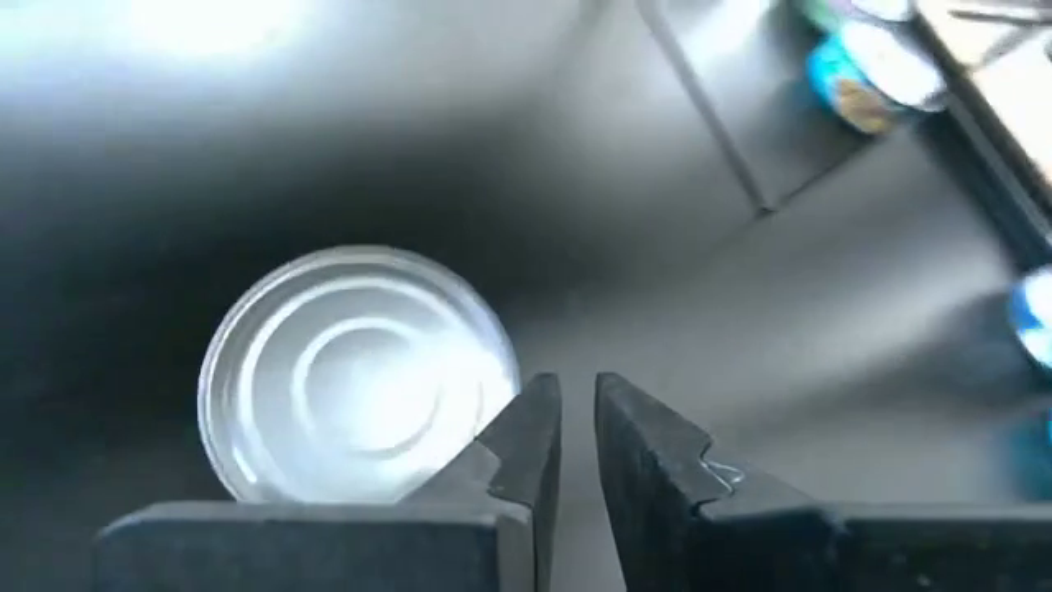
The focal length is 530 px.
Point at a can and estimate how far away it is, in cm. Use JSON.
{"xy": [875, 76], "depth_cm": 35.6}
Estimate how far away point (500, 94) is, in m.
0.261
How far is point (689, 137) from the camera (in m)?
0.304
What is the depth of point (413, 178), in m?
0.221
